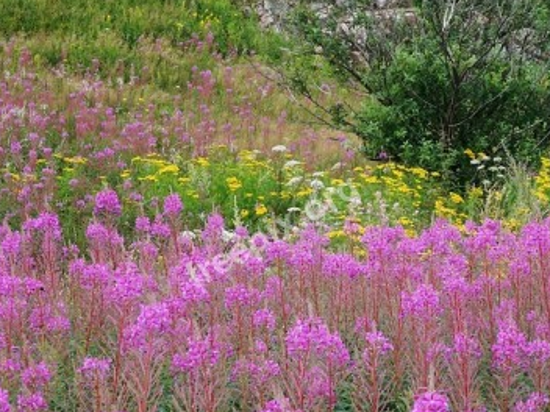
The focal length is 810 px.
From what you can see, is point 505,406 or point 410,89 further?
point 410,89

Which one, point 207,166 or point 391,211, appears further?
point 207,166

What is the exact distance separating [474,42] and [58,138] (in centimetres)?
571

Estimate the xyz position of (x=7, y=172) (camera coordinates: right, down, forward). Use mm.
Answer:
(-2996, -359, 9269)

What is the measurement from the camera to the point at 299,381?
230 cm

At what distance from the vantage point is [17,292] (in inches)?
156

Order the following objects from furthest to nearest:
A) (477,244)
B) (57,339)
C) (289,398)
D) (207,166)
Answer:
(207,166), (477,244), (57,339), (289,398)

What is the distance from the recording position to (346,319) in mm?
3833

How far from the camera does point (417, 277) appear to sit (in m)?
4.11

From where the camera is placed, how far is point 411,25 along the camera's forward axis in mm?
11310

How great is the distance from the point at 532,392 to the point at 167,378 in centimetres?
148

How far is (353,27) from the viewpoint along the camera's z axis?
437 inches

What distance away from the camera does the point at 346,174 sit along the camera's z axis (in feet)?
36.2

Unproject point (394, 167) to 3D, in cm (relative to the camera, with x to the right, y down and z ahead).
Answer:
(148, -46, 1001)

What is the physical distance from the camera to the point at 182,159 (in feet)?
35.1

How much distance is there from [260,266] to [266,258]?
0.57 meters

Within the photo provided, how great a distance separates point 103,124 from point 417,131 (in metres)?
4.33

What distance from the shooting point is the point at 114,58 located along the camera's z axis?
16127mm

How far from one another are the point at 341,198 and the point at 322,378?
6163 millimetres

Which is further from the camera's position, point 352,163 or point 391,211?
point 352,163

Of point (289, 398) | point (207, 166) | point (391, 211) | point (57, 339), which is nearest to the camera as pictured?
point (289, 398)

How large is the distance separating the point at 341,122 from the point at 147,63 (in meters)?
6.09

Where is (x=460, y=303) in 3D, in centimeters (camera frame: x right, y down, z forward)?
(73, 38, 311)
